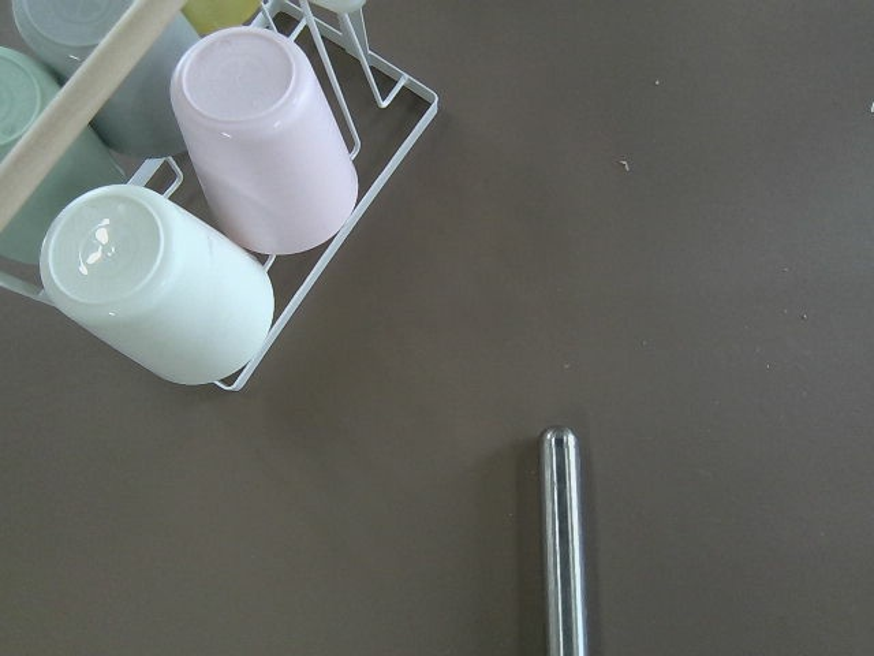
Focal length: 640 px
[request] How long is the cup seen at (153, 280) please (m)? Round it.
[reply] 0.10 m.
